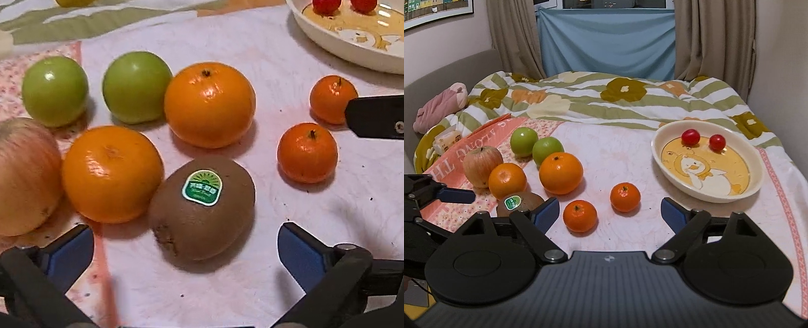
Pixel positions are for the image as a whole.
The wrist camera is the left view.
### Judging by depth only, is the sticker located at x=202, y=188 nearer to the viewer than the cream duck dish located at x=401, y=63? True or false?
True

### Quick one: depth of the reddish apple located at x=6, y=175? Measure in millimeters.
164 mm from the camera.

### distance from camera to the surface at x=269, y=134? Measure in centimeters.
It's 25.0 cm away.

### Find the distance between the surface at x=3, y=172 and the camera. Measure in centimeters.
The depth is 16.3 cm.

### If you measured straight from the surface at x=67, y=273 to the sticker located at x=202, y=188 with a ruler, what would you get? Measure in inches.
It's about 3.1 in.

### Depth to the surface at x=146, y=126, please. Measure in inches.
That's 10.3 in.

